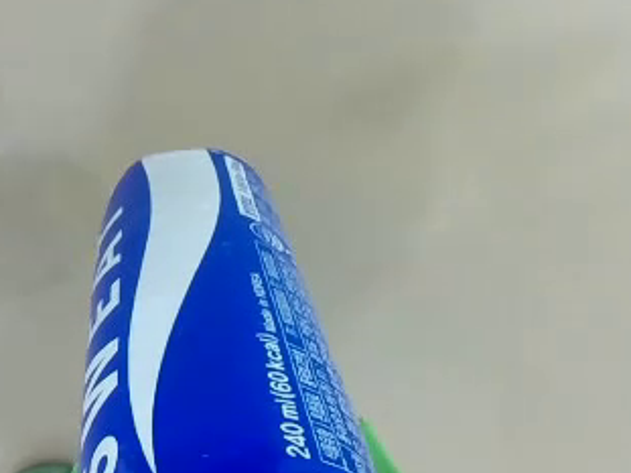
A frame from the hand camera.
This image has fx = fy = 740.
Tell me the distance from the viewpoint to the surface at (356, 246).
Around 10.9 in.

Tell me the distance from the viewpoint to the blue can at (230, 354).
Around 4.7 in.

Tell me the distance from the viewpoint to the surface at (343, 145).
Around 10.3 in.

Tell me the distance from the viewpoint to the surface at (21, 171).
Around 9.2 in.

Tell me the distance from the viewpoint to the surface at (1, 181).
Around 9.1 in.

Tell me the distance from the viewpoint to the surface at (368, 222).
Around 10.8 in.

